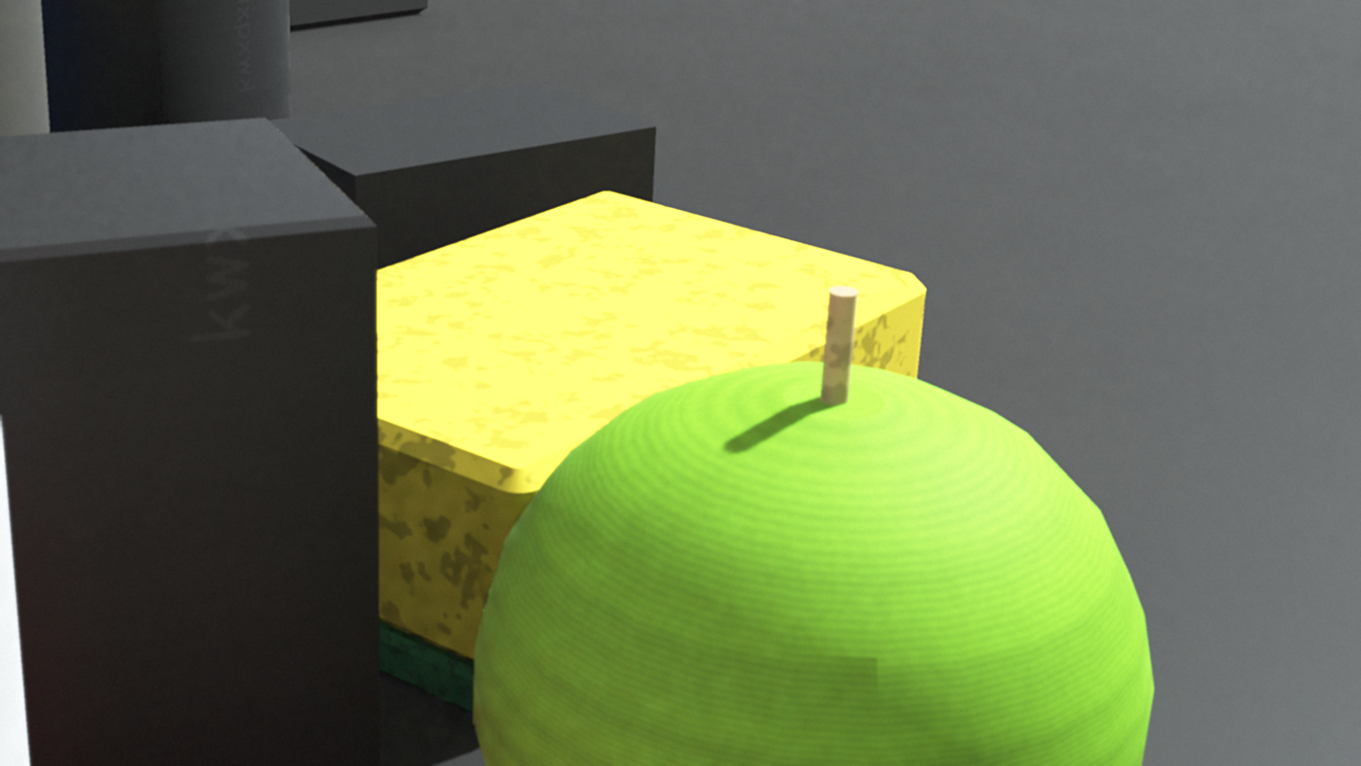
How far does the camera sit from point x=157, y=0? Measure in mm. Answer in JSON. -> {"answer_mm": 385}
How far does the camera sit from point x=500, y=654? Measure in mm. Answer in JSON. -> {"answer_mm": 178}
How far does the camera sit from point x=252, y=319? Measure in mm. Answer in JSON. -> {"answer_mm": 173}
How far does the camera sit from point x=356, y=396? Measure in mm. Answer in JSON. -> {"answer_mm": 180}
How far does the camera sit from point x=476, y=665? Measure in mm. Answer in JSON. -> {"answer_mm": 185}
How far does the camera sit from point x=26, y=622? Measure in mm. Answer in JSON. -> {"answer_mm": 174}
Guess how far point x=399, y=233 is from the lens. Measure in mm. Answer in JSON. -> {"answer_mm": 326}
